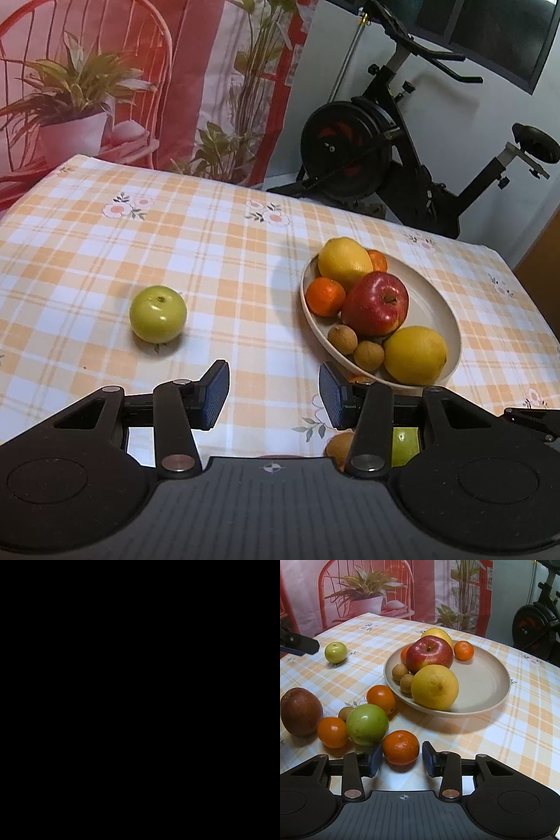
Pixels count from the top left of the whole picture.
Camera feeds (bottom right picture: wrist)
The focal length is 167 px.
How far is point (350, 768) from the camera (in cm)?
7.9
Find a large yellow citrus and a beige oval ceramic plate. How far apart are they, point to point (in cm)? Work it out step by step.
Large yellow citrus: pixel (435, 687), depth ~ 16.9 cm
Beige oval ceramic plate: pixel (488, 684), depth ~ 23.6 cm
Offset in the image plane ~ 10.3 cm
Depth offset = 23.6 - 16.9 = 6.7 cm
Distance = sqrt(offset in the image plane**2 + depth offset**2) = sqrt(10.3**2 + 6.7**2) = 12.3 cm
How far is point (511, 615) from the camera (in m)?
1.06
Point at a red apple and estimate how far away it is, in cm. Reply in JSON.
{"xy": [429, 654], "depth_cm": 20.9}
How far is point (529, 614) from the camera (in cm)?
81.8
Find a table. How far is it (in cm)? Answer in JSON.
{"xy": [532, 728], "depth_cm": 17.5}
